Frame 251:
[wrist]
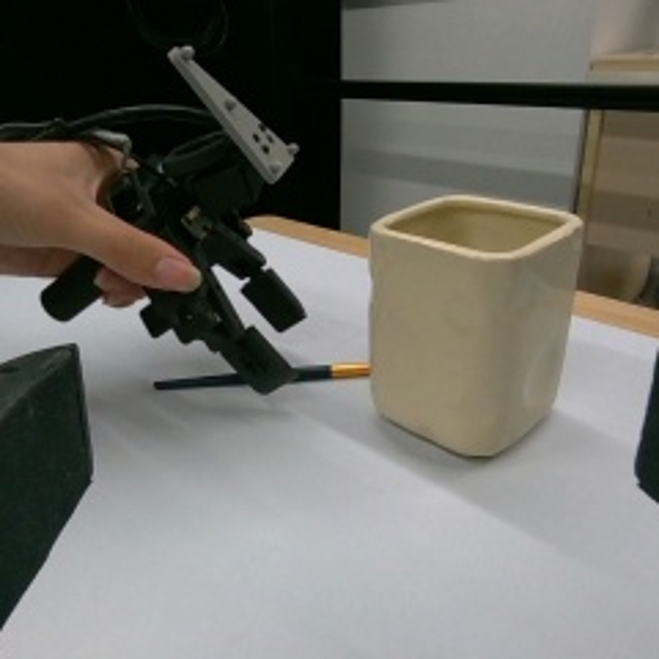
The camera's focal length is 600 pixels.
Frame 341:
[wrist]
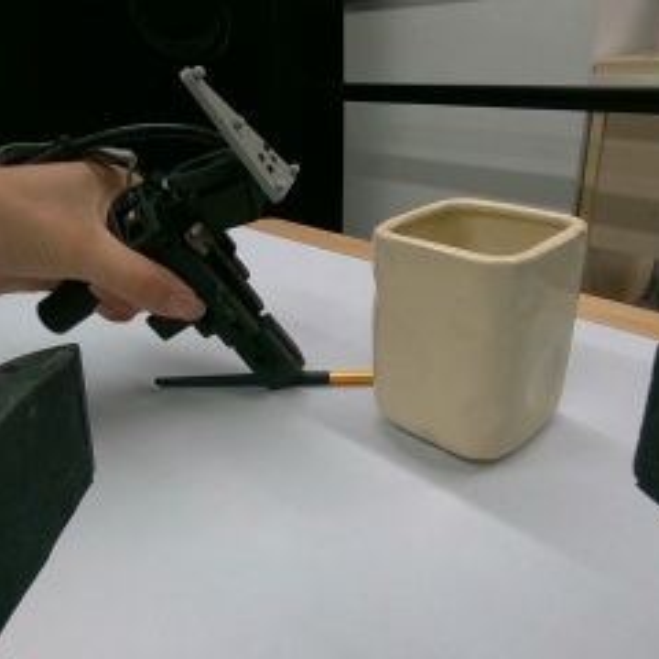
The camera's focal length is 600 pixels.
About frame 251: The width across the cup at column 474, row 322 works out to 9.7cm.
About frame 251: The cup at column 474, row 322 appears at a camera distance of 25.0cm.
